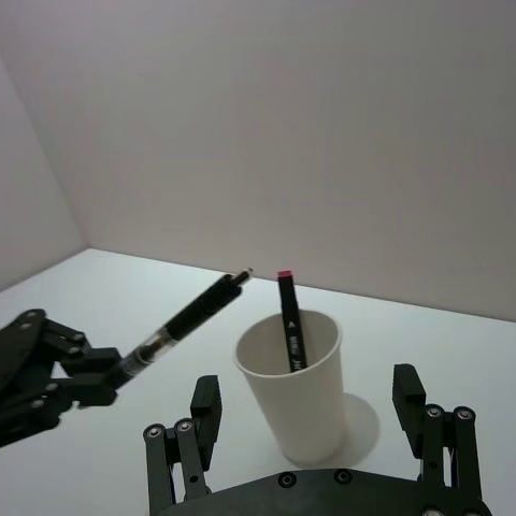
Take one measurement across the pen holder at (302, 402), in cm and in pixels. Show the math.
Physical size ≈ 7.3 cm
Edge pixels: (251, 389), (342, 385)
Size in pixels = √((342 − 251)² + (389 − 385)²) = 91 px
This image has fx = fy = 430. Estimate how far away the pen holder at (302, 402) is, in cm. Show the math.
Distance from the camera = focal length × physical size ÷ size in pixels = 430 × 7.3 ÷ 91 = 34.5 cm
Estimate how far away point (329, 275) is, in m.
0.620
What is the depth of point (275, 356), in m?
0.386
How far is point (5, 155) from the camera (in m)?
0.828
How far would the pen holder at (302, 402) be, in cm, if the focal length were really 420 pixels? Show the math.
Distance from the camera = focal length × physical size ÷ size in pixels = 420 × 7.3 ÷ 91 = 33.7 cm
